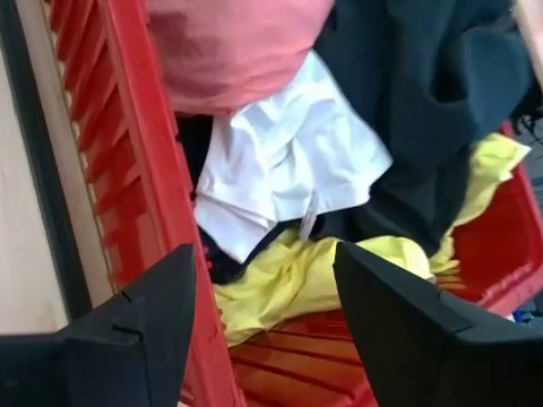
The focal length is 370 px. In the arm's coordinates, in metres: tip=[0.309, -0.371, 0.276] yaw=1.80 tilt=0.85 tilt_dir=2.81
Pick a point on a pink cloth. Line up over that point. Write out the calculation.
Pink cloth: at (234, 44)
Where the gripper would land: (87, 307)
Offset right in the image ≈ 0.064 m
Offset up in the image ≈ 0.210 m
Image right, in the arm's axes = (cos(yaw), sin(yaw)) = (cos(1.80), sin(1.80)) = (-0.227, 0.974)
Image up, in the arm's axes = (-sin(yaw), cos(yaw)) = (-0.974, -0.227)
Move = offset right × image right + offset up × image up = 0.064 × (-0.227, 0.974) + 0.210 × (-0.974, -0.227) = (-0.219, 0.015) m
Target = tip + move = (0.309, -0.371) + (-0.219, 0.015) = (0.090, -0.356) m
Distance to move = √((-0.219)² + 0.015²) = 0.220 m
Already lined up (within 0.02 m)? 0.220 ≥ 0.02, so no
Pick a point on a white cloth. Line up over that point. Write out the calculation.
White cloth: at (295, 150)
Where the gripper would land: (87, 307)
Offset right in the image ≈ 0.153 m
Offset up in the image ≈ 0.147 m
Image right, in the arm's axes = (cos(yaw), sin(yaw)) = (cos(1.80), sin(1.80)) = (-0.227, 0.974)
Image up, in the arm's axes = (-sin(yaw), cos(yaw)) = (-0.974, -0.227)
Move = offset right × image right + offset up × image up = 0.153 × (-0.227, 0.974) + 0.147 × (-0.974, -0.227) = (-0.178, 0.116) m
Target = tip + move = (0.309, -0.371) + (-0.178, 0.116) = (0.131, -0.255) m
Distance to move = √((-0.178)² + 0.116²) = 0.212 m
Already lined up (within 0.02 m)? 0.212 ≥ 0.02, so no
